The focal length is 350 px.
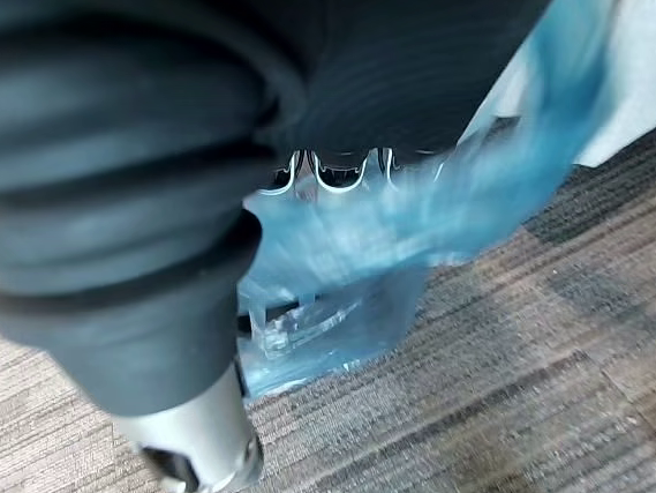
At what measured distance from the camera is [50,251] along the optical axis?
67 millimetres

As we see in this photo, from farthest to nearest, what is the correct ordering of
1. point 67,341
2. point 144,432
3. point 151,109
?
point 144,432 > point 67,341 > point 151,109

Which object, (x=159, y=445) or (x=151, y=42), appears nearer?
(x=151, y=42)

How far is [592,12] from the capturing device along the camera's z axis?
0.14 m

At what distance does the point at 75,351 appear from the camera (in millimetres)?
78

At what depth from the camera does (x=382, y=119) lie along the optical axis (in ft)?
0.46

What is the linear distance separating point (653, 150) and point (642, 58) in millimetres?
291

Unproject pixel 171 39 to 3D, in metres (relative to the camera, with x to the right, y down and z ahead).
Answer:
(-0.020, -0.026, 0.046)

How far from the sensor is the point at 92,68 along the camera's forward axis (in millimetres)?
58

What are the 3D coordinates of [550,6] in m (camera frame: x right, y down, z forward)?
(0.078, -0.084, 0.131)

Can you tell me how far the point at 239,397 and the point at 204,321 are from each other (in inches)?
1.89

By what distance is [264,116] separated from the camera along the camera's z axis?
64mm

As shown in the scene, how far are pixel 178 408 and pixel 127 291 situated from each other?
44 mm

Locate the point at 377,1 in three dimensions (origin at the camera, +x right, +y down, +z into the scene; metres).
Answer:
(0.014, -0.069, 0.105)

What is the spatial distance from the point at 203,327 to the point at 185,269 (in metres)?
0.02

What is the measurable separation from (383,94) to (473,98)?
4.0 centimetres

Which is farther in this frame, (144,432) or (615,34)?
(615,34)

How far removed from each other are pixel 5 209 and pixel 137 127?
0.03 m

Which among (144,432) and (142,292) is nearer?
(142,292)

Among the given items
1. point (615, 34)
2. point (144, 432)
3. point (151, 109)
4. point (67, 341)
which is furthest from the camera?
point (615, 34)

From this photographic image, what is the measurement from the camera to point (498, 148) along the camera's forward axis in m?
0.16

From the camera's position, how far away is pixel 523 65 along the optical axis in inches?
5.98

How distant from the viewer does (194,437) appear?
0.11 metres
